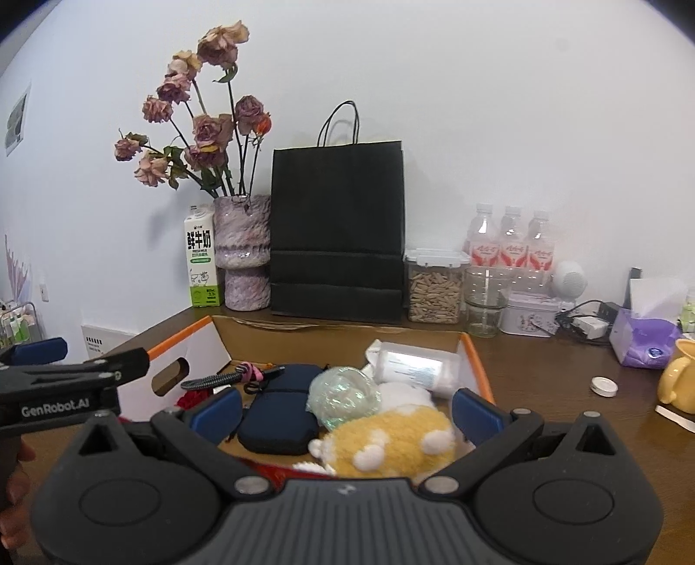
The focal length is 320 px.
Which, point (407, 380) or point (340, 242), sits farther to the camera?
point (340, 242)

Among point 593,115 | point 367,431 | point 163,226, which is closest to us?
point 367,431

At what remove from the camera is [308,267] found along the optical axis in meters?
0.603

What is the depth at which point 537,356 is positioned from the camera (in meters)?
0.443

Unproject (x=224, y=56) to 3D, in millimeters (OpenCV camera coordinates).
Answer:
(-189, -392, 348)

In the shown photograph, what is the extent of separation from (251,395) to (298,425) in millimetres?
104

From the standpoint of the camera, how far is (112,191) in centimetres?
78.7

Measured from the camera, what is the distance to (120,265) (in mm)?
861

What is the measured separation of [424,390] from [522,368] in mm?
210

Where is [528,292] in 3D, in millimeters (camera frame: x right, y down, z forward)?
(349, -42, 559)

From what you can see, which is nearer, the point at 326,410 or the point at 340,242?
the point at 326,410

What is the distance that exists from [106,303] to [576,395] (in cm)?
132.0

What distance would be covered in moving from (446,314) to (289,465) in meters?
0.421

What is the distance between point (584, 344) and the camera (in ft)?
1.552

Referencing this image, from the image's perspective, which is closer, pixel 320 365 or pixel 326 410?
pixel 326 410

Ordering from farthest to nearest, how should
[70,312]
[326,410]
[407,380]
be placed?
[70,312]
[407,380]
[326,410]

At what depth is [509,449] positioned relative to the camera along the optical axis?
67 mm

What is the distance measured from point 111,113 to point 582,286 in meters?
1.422

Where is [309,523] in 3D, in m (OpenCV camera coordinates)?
(-0.006, 0.035, 0.046)

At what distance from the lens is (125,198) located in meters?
0.782

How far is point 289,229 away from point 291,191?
7.4 centimetres

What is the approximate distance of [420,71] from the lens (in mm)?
530

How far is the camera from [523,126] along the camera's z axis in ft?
1.704
